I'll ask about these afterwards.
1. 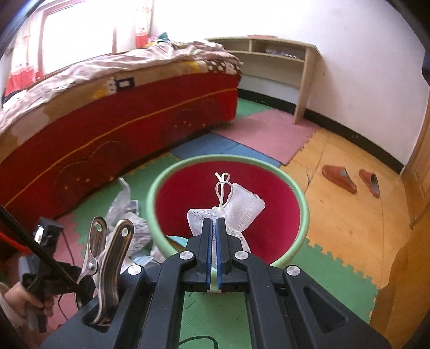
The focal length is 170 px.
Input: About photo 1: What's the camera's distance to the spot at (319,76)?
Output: 1.181 m
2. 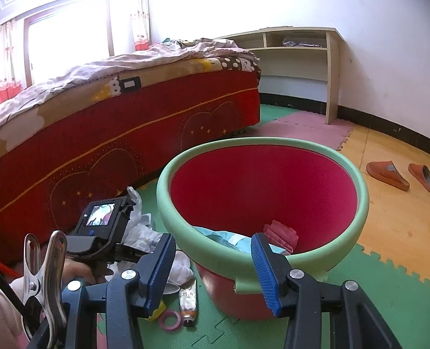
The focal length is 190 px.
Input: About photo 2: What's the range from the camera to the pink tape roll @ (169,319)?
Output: 0.289 m
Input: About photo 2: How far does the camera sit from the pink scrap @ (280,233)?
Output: 0.370 m
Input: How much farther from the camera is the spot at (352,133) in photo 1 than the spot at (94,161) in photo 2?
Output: 0.659 m
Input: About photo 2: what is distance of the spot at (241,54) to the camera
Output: 0.919 m
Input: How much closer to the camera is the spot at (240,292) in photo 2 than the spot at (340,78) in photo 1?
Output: 0.903 m
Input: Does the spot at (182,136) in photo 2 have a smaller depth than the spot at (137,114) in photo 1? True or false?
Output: false
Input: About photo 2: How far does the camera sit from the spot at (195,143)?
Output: 0.854 m
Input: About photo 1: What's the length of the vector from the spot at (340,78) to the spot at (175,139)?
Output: 1.643 m
